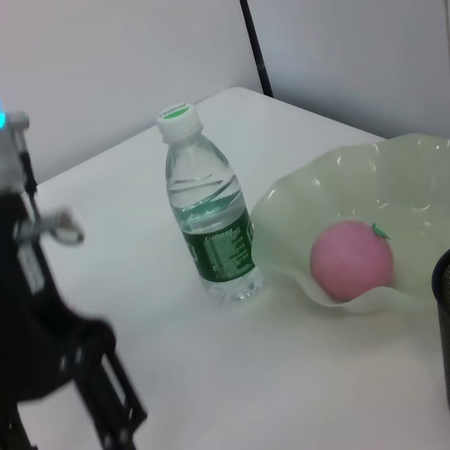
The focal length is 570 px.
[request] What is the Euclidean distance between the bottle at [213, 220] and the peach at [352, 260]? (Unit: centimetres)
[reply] 11.0 centimetres.
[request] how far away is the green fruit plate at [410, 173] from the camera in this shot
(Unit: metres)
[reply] 0.519 metres.
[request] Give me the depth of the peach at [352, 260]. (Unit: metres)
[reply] 0.422 metres.
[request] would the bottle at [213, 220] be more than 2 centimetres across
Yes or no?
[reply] Yes.
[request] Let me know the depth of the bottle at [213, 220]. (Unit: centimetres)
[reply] 45.4 centimetres.
